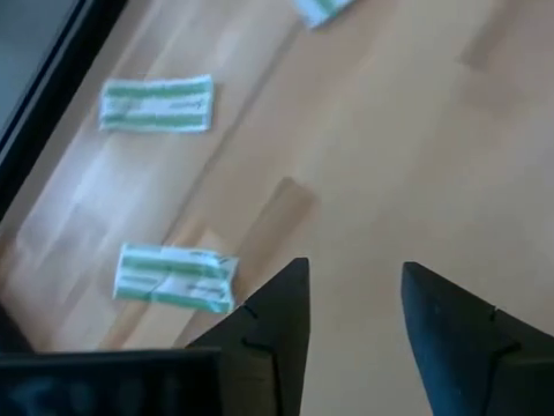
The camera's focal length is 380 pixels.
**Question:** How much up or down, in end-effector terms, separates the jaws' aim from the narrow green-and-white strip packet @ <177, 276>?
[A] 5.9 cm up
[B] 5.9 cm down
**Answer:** B

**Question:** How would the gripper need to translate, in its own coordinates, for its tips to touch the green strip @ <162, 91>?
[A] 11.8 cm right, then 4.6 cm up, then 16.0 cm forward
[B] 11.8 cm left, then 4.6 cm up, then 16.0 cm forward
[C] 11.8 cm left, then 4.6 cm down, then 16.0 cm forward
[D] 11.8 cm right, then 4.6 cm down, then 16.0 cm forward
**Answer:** B

